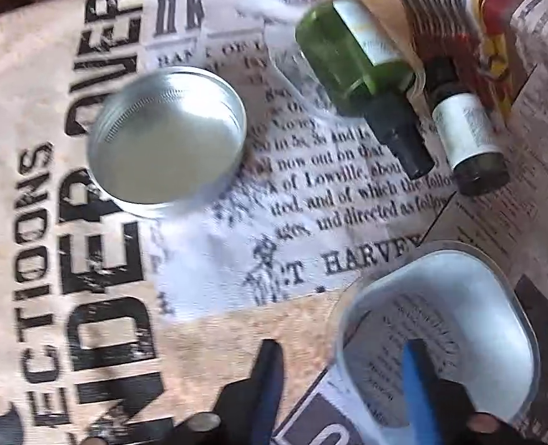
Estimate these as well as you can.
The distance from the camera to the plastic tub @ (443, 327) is 15.3 centimetres.
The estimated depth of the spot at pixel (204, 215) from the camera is 16.7 centimetres.
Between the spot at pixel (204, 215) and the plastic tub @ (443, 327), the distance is 11.7 centimetres.
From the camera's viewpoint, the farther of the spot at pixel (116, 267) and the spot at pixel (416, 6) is the spot at pixel (416, 6).
